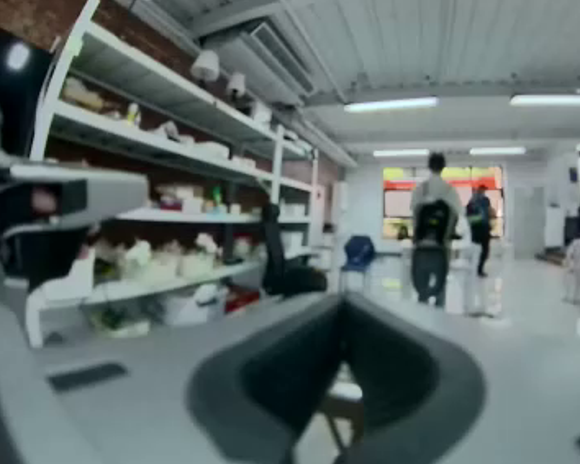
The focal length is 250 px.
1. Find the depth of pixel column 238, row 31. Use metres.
1.780m
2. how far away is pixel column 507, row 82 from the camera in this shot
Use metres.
1.984m
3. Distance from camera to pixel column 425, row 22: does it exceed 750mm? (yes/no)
Yes
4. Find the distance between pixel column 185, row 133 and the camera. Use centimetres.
217.3cm
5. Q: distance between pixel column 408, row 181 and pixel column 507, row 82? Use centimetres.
382.2cm
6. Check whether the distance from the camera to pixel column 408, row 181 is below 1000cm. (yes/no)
Yes
